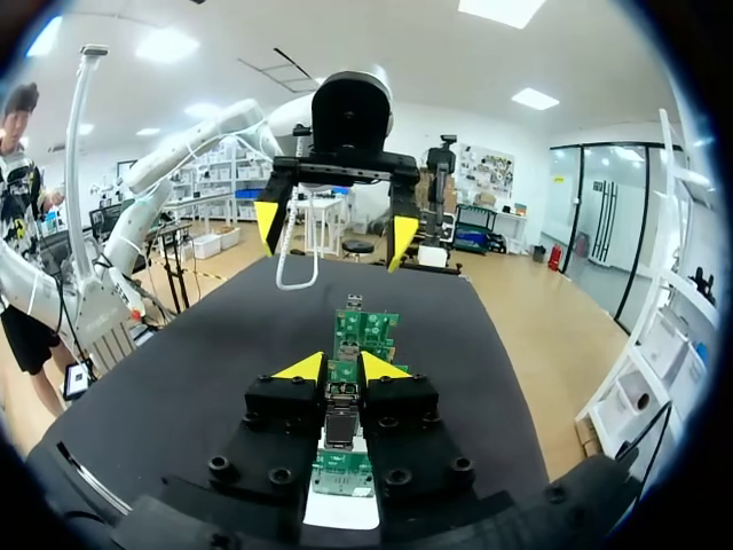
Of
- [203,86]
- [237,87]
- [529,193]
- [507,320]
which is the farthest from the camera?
[529,193]

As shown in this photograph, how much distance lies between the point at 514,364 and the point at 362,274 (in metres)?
1.439

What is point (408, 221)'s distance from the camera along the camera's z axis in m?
0.172

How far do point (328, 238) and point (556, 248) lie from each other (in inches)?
155.29

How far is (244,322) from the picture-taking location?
0.442 metres

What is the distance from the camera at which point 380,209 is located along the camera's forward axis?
4.206 m

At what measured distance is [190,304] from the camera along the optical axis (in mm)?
1811

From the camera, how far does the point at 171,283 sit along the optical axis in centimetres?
142.1

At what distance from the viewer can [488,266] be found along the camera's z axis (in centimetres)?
310.7

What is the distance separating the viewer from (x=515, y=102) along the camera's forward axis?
2.592 m

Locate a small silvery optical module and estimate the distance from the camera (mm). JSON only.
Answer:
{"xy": [339, 427], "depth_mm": 102}

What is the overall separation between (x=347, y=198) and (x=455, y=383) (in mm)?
3935

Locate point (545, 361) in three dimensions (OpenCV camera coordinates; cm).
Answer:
(148.0, 72.0, 128.2)

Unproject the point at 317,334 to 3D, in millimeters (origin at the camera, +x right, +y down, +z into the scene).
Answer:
(-61, 125, 436)

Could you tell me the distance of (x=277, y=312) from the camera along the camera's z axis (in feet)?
1.606

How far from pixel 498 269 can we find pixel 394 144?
9.288ft

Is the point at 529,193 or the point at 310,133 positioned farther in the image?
the point at 529,193

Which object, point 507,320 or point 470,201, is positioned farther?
point 470,201
